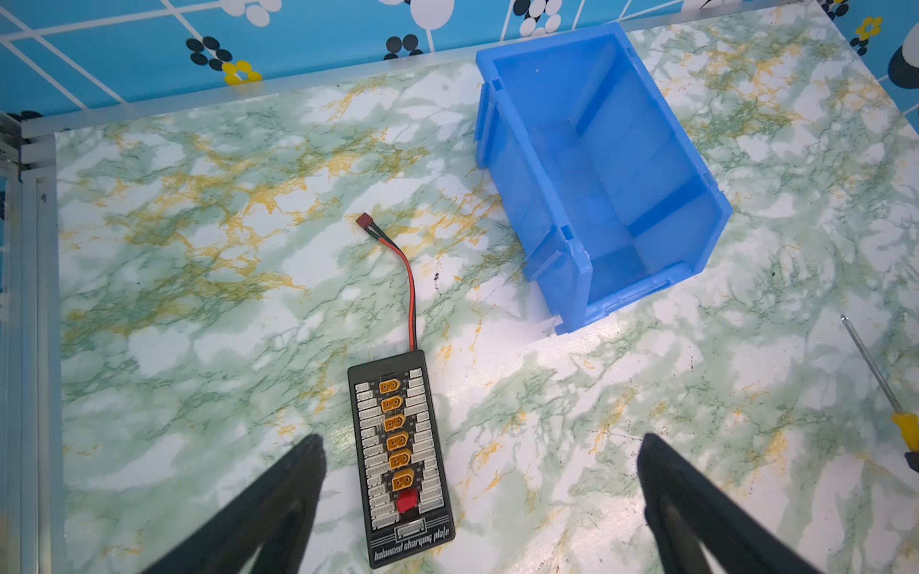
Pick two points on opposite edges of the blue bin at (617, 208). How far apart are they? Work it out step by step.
True span ≈ 24.4 cm
Opposite edges: (534, 40), (652, 292)
Span in pixels = sqrt((652 - 534)^2 + (292 - 40)^2) = 278 px
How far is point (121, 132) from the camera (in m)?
0.333
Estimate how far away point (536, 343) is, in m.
0.332
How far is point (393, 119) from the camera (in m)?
0.380
